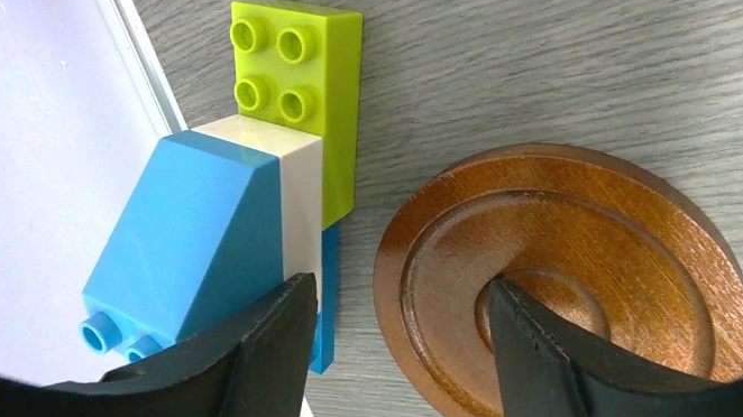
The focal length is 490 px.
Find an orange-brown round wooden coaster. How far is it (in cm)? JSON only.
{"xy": [550, 215], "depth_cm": 12.7}
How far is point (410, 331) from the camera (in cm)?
16.6
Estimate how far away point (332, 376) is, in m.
0.213
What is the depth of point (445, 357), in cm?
16.5
